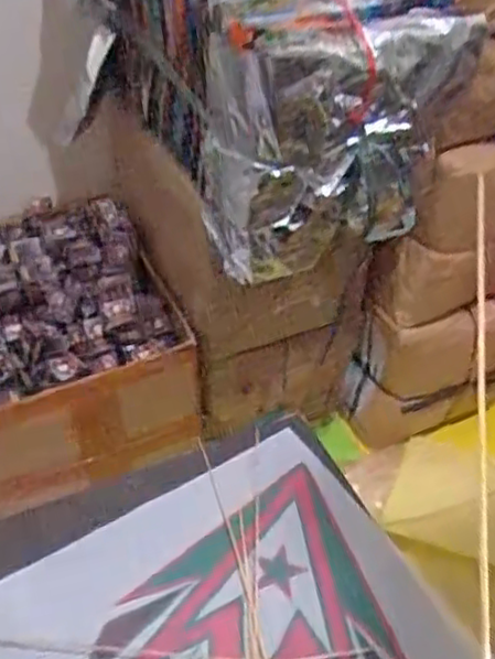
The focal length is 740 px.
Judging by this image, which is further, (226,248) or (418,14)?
(226,248)

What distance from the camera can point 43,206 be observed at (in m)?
1.66

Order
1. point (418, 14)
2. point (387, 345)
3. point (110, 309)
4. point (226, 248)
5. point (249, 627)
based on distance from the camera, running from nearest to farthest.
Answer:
point (249, 627)
point (418, 14)
point (226, 248)
point (110, 309)
point (387, 345)

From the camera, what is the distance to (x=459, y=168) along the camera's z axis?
128.4 cm

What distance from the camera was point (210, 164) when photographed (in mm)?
1192

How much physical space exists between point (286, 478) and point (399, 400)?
95.8 centimetres

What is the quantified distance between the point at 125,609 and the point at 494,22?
0.97 m

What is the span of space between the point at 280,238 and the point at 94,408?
473 millimetres

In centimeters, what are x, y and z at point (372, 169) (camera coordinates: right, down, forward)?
(19.2, -24.8, 113.2)

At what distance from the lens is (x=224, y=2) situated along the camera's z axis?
0.99m

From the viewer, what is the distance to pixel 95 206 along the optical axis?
159.0 cm

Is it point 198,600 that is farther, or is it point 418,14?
point 418,14

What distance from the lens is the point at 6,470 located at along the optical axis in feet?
4.51

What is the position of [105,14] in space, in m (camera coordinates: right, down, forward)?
(-0.262, -0.581, 1.347)

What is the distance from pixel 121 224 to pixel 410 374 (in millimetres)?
718

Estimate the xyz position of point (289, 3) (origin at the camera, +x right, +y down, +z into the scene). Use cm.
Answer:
(5.7, -44.5, 99.5)

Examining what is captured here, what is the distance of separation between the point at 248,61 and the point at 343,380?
897mm

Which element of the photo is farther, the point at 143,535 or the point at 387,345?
the point at 387,345

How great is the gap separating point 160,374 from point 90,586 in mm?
663

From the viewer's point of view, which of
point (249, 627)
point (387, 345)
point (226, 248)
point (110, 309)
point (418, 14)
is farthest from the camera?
point (387, 345)

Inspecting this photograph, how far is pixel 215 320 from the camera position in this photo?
142.3 centimetres

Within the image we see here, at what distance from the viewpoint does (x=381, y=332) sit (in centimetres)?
155.9

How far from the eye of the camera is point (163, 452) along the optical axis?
146.9 cm
